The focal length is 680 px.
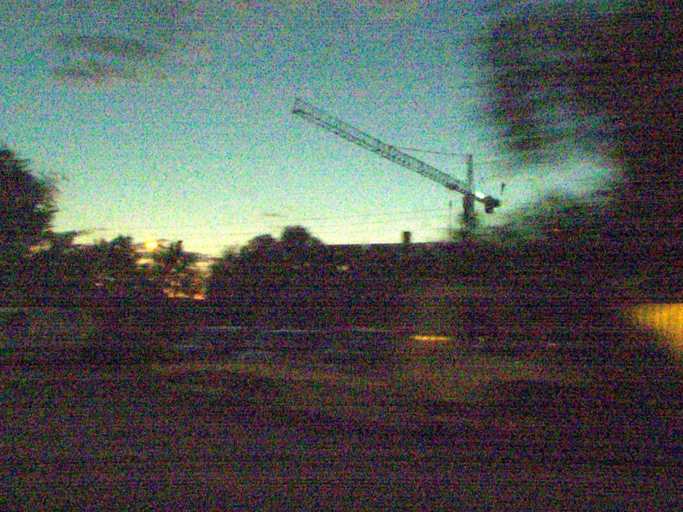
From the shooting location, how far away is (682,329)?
11.6 m

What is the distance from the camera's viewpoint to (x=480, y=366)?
8.83m

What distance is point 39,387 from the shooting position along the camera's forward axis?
1480cm

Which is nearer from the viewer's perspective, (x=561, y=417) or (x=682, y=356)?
(x=561, y=417)

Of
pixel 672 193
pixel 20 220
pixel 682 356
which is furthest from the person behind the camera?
pixel 20 220

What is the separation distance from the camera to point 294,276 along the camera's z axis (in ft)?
140

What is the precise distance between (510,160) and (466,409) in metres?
4.16

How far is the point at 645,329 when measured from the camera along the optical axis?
11962mm

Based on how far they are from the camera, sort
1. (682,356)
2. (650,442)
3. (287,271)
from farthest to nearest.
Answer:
(287,271)
(682,356)
(650,442)

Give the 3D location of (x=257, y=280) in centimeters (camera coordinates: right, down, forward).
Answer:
(-532, 152, 4259)

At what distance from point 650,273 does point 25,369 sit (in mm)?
17011

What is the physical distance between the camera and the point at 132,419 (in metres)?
10.8

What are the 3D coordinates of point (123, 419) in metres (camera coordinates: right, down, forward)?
(-3.56, 2.56, 10.75)

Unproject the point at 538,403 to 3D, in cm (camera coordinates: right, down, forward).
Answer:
(252, 182, 873)

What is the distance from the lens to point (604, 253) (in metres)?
11.2

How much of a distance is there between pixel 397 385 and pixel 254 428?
2299 mm

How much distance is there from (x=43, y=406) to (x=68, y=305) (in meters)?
14.8

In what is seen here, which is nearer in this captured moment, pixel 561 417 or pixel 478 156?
pixel 561 417

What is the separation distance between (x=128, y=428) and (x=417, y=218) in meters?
18.0

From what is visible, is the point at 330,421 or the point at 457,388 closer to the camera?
the point at 457,388

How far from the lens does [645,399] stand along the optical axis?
38.9 feet

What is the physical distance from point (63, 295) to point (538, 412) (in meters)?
21.1

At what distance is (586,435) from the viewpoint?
8.30 m
